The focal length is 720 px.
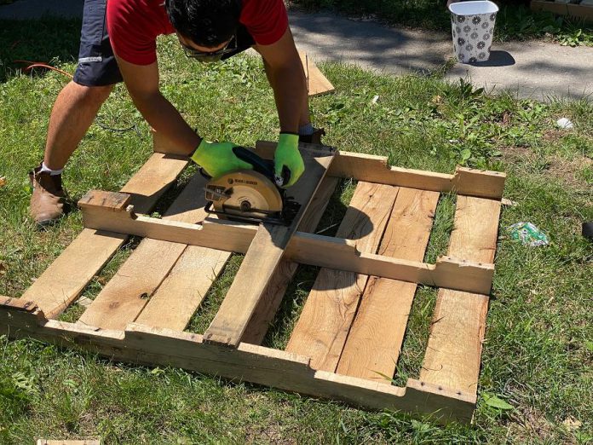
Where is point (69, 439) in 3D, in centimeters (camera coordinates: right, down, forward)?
(-84, 81, 267)

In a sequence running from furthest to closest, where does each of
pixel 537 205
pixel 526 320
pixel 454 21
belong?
pixel 454 21 → pixel 537 205 → pixel 526 320

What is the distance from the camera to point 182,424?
8.84 feet

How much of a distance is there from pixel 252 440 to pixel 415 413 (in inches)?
23.9

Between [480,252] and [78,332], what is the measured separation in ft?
6.27

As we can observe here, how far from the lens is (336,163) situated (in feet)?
13.5

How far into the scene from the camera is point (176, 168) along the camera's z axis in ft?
13.8

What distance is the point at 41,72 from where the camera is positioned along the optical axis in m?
5.57

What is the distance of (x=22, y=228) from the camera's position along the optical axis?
12.4 ft

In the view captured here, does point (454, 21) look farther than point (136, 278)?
Yes

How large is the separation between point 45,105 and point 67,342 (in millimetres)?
2557

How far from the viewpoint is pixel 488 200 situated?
3887 mm

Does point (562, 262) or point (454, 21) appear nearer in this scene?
point (562, 262)

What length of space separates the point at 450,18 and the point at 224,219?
372cm

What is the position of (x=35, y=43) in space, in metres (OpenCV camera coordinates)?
(-2.20, -1.50, 6.04)

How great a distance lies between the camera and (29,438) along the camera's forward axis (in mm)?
2658

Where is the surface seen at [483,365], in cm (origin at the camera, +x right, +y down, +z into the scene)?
(76, 58, 291)

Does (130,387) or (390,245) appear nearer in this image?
(130,387)

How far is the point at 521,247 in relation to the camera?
141 inches

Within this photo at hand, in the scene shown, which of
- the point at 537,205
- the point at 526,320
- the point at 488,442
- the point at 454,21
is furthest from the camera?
the point at 454,21

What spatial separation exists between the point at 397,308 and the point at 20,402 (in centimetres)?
160

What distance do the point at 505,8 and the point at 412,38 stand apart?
880 mm

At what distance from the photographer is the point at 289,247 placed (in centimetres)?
342
